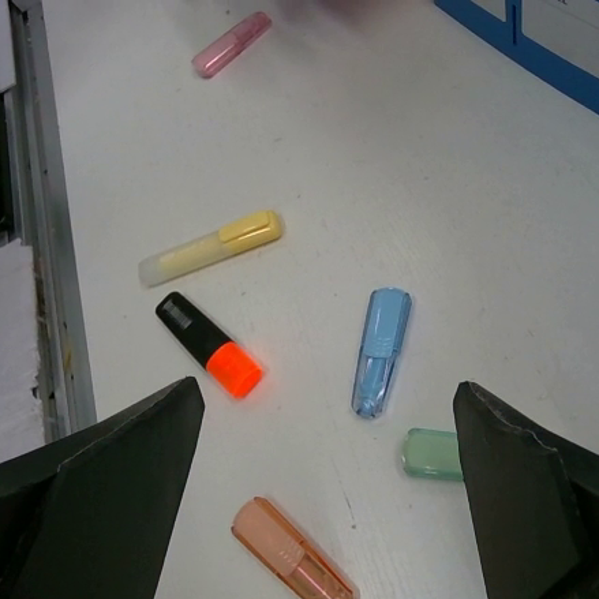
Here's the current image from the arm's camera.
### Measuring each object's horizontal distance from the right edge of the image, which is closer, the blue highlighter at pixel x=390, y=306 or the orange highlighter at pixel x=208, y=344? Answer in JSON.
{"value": "the blue highlighter"}

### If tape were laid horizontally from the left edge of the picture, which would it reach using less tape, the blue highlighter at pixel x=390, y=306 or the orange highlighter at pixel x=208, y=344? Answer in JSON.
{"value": "the orange highlighter"}

